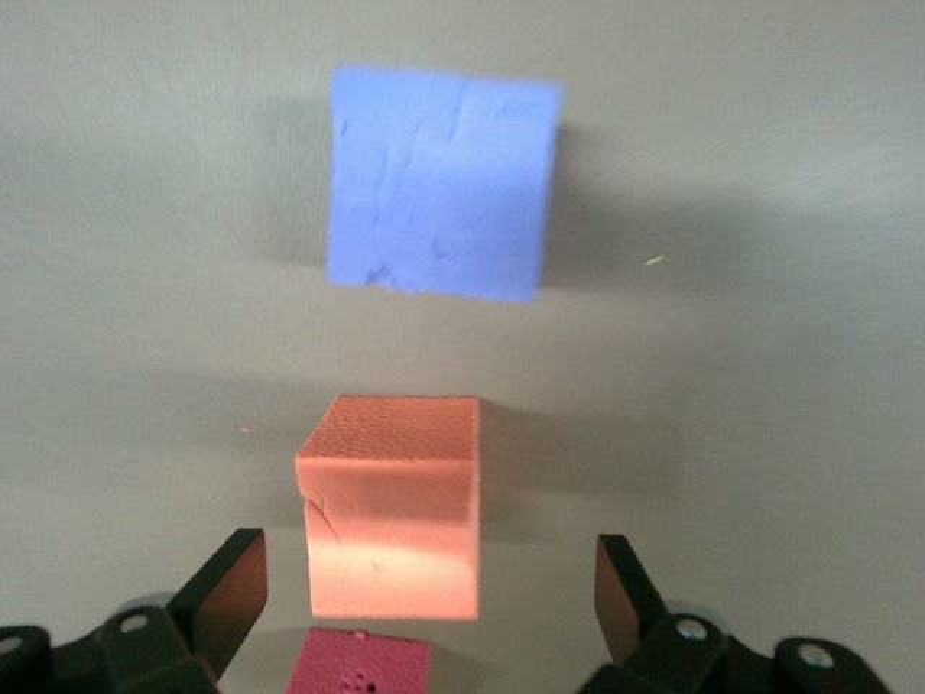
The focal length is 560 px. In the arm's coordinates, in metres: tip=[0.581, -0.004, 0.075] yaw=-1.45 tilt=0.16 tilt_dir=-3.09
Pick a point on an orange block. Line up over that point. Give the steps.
Orange block: at (386, 470)
Going straight down, the gripper lands at: (436, 524)
Error right in the image ~ -0.016 m
Error up in the image ~ 0.019 m
Image right, in the arm's axes = (cos(yaw), sin(yaw)) = (cos(-1.45), sin(-1.45)) = (0.121, -0.993)
Image up, in the arm's axes = (-sin(yaw), cos(yaw)) = (0.993, 0.121)
Move = error right * image right + error up * image up = -0.016 * (0.121, -0.993) + 0.019 * (0.993, 0.121) = (0.017, 0.018) m
Goal = tip + move = (0.581, -0.004) + (0.017, 0.018) = (0.598, 0.014) m
Distance to move = sqrt(0.017**2 + 0.018**2) = 0.025 m
Lined up before the move (within 0.02 m)? 0.025 >= 0.02, so no
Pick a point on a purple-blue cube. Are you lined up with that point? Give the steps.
Purple-blue cube: at (444, 158)
Going straight down, the gripper lands at: (436, 524)
Error right in the image ~ 0.006 m
Error up in the image ~ 0.115 m
Image right, in the arm's axes = (cos(yaw), sin(yaw)) = (cos(-1.45), sin(-1.45)) = (0.121, -0.993)
Image up, in the arm's axes = (-sin(yaw), cos(yaw)) = (0.993, 0.121)
Move = error right * image right + error up * image up = 0.006 * (0.121, -0.993) + 0.115 * (0.993, 0.121) = (0.115, 0.008) m
Goal = tip + move = (0.581, -0.004) + (0.115, 0.008) = (0.696, 0.004) m
Distance to move = sqrt(0.115**2 + 0.008**2) = 0.115 m
Lined up (within 0.02 m)? 0.115 >= 0.02, so no
